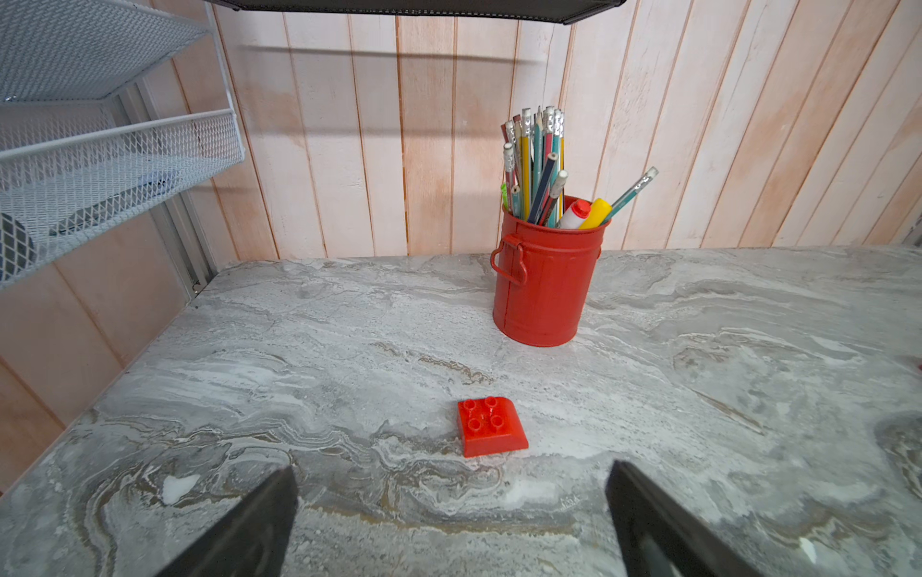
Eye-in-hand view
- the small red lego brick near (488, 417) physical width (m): 0.044
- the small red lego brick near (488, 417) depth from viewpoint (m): 0.233
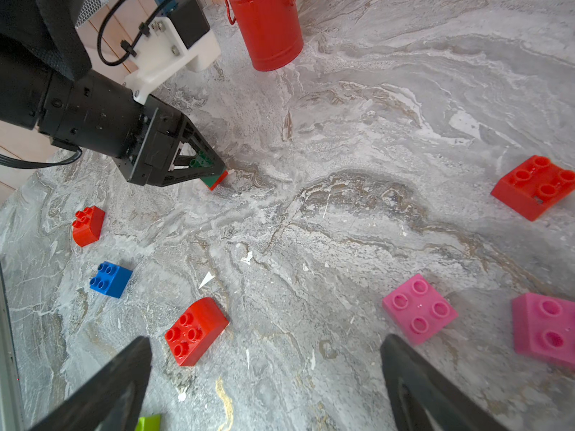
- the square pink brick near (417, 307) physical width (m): 0.034
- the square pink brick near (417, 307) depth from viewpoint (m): 0.165
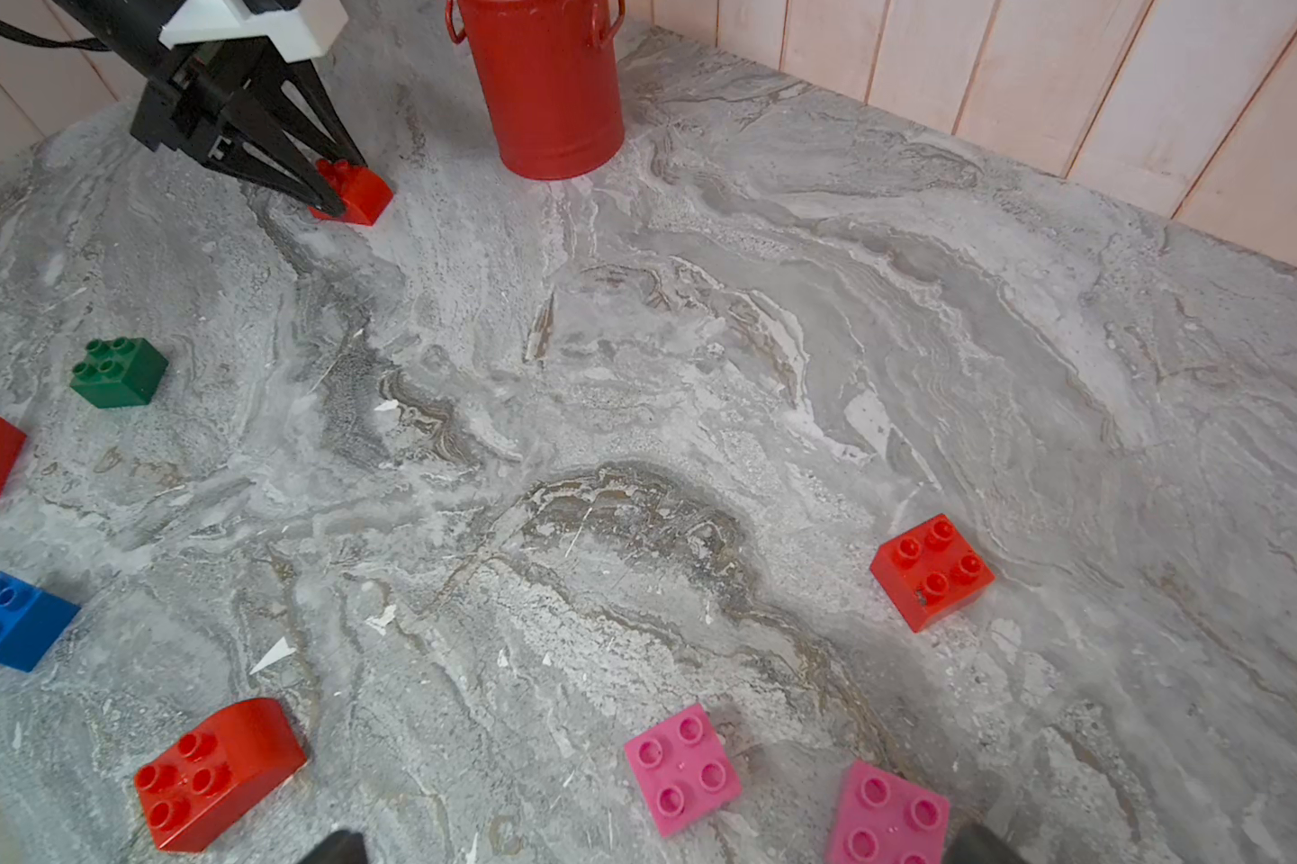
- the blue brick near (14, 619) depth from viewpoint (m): 0.273
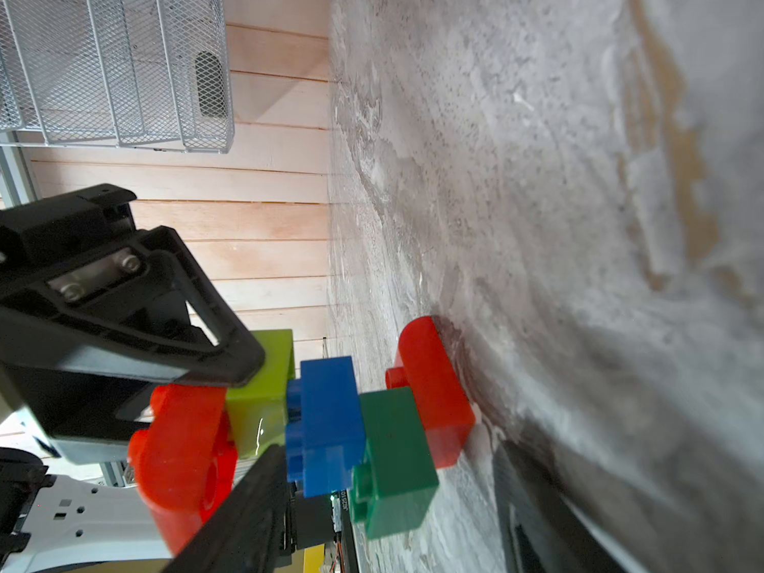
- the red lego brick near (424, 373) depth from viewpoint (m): 0.128
